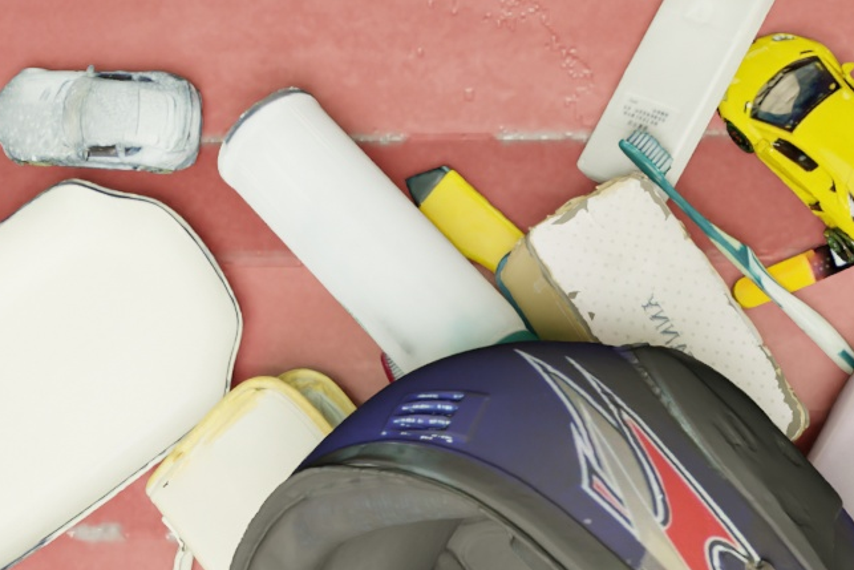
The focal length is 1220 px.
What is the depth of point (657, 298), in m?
0.610
